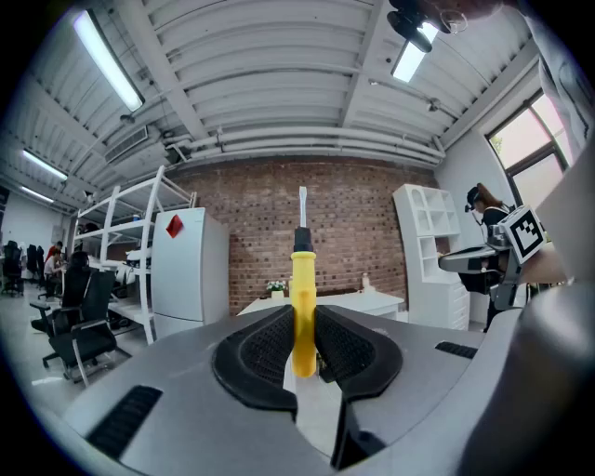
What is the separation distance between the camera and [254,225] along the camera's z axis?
155.9cm

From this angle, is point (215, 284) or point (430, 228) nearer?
point (215, 284)

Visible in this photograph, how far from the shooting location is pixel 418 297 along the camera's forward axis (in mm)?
1240

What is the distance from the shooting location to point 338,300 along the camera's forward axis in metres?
1.13

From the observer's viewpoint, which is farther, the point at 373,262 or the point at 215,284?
the point at 373,262

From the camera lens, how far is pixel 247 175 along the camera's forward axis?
1685 mm

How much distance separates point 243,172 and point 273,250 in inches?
44.04

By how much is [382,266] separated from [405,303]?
61.7 cm

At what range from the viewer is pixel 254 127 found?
63.78 inches

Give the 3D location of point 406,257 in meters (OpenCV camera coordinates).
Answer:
(1.296, 0.255, 1.482)

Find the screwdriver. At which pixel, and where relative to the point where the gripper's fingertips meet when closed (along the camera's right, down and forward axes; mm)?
[303, 307], offset (-6, 0, -10)

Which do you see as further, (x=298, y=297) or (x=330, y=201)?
(x=330, y=201)

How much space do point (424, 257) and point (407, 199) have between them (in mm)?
708

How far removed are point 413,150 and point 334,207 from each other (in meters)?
1.67

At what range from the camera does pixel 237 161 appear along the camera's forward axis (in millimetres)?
1727

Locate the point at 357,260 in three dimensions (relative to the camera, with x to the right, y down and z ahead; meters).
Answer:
(0.650, 0.282, 1.541)

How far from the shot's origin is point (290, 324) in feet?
0.32

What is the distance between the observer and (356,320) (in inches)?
3.07
